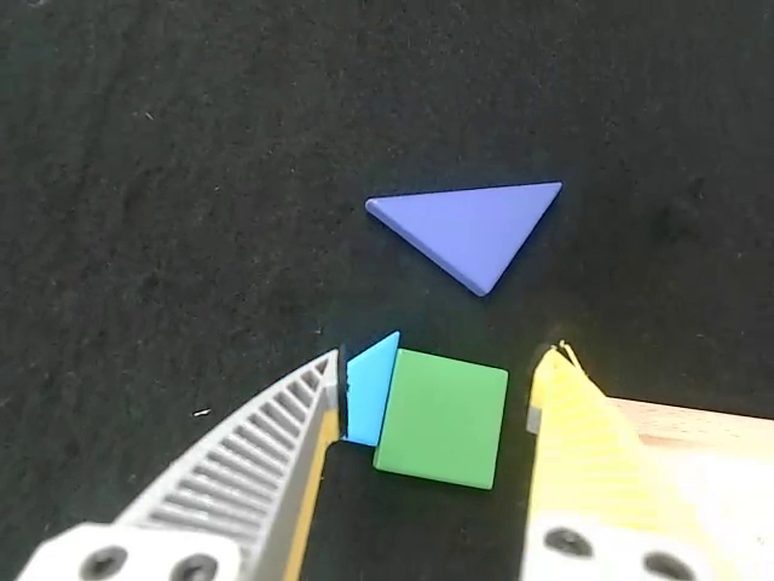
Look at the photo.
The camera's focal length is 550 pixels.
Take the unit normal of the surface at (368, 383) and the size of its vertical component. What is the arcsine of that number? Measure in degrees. 89
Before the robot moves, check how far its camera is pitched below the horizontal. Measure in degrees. 76
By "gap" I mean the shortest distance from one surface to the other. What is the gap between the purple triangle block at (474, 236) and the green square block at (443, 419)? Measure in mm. 21
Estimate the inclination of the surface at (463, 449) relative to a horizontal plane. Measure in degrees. 1
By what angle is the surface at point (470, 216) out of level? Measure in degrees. 1
